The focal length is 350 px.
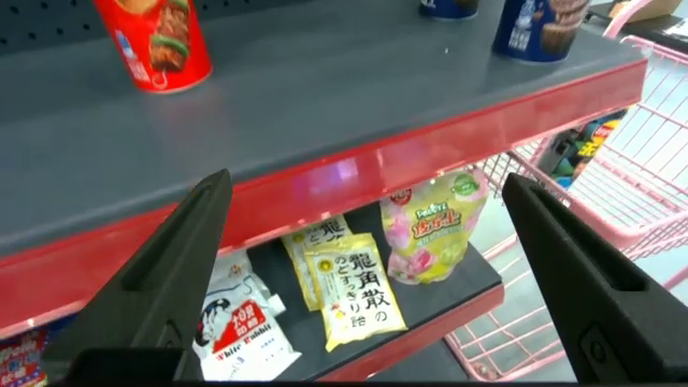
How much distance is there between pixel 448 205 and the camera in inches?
21.47

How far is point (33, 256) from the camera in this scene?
183mm

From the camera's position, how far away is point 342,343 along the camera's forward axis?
547 millimetres

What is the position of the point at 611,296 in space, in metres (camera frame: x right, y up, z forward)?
(0.058, -0.021, 0.076)

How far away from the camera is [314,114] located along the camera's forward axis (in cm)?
25.5

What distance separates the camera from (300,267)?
63.4 cm

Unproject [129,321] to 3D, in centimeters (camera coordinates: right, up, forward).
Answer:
(-4.3, -2.4, 7.0)

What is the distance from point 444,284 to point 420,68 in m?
0.43

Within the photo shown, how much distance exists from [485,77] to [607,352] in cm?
25.1

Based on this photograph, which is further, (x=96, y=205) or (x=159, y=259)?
(x=96, y=205)

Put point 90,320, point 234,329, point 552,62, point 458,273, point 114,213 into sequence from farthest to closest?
point 458,273 > point 234,329 > point 552,62 > point 114,213 > point 90,320

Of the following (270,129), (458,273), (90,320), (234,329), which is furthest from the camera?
(458,273)

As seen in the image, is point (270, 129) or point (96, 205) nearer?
point (96, 205)

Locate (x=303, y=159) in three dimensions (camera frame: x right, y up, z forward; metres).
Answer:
(-0.025, 0.026, 0.225)

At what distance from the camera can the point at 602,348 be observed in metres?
0.08

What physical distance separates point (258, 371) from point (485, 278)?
1.353 ft

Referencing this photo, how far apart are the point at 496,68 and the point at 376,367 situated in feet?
1.56

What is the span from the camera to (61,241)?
18.7cm

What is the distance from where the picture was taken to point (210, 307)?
1.791 ft

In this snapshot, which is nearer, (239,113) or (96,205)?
(96,205)

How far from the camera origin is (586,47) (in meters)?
0.32

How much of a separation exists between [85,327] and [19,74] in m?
0.39

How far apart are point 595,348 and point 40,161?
1.004ft
